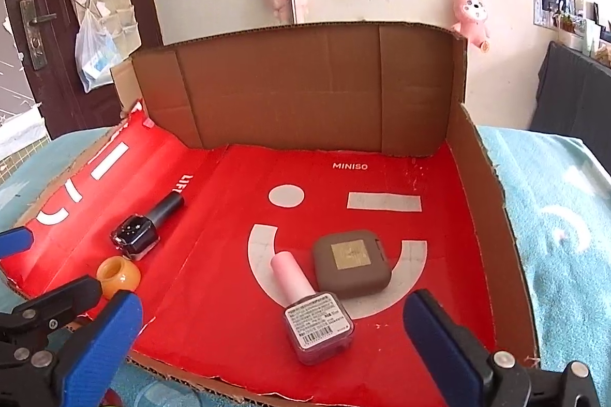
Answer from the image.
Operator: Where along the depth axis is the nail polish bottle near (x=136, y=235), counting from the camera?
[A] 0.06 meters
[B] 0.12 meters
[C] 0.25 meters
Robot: [C]
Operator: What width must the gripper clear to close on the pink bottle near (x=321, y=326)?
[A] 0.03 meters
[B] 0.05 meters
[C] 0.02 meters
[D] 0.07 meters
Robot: [A]
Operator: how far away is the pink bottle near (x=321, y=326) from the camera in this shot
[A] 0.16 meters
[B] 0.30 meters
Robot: [A]
